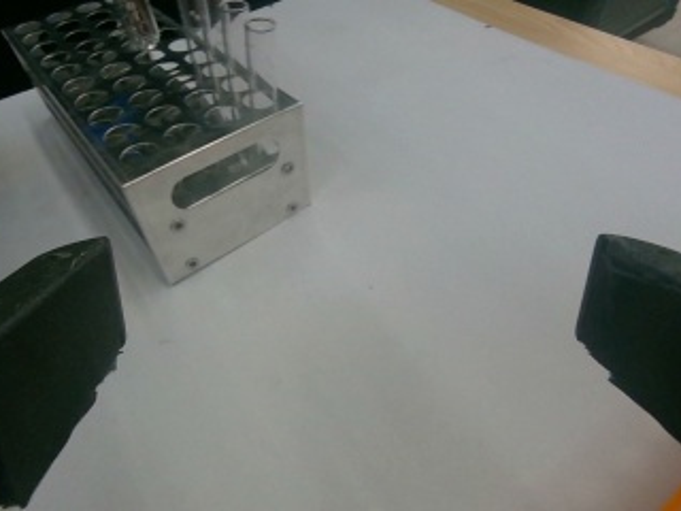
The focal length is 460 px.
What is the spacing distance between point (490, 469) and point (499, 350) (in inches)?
2.22

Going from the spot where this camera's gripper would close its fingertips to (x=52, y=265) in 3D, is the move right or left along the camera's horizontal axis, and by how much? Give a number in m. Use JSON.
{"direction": "left", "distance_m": 0.050}

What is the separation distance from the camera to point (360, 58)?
1.367 feet

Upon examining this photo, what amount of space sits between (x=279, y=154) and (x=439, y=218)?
4.08 inches

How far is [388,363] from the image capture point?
8.82 inches

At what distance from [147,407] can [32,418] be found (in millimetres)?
168

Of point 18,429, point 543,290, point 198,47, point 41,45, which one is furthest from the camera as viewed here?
point 41,45

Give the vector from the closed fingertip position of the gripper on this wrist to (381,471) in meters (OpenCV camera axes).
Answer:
(0.014, 0.083, 0.079)

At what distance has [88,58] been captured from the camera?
287mm

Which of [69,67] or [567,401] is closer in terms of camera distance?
[567,401]

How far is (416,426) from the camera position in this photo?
204 mm

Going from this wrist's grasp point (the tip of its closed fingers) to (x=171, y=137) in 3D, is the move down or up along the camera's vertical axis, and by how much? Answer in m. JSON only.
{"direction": "up", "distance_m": 0.066}

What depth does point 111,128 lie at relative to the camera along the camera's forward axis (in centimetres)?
23.3

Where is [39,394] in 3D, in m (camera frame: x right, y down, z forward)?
(-0.042, 0.020, 0.062)

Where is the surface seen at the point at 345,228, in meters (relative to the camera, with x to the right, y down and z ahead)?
(0.003, -0.016, 0.283)

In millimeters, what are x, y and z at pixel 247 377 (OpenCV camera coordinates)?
(-45, 59, 222)

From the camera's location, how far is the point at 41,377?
6.3 centimetres

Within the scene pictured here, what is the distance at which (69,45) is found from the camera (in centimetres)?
30.1

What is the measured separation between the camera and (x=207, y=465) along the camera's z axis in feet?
0.643

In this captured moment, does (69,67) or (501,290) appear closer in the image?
(501,290)

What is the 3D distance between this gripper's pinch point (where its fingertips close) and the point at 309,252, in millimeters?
160

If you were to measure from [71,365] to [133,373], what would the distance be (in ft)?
0.568

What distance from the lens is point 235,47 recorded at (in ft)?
0.818

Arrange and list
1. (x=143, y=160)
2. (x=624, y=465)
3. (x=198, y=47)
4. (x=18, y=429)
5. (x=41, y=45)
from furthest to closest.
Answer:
(x=41, y=45) → (x=198, y=47) → (x=143, y=160) → (x=624, y=465) → (x=18, y=429)

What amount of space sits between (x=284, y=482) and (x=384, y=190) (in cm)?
18.4

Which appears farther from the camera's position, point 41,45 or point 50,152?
point 50,152

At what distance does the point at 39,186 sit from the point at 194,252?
0.527ft
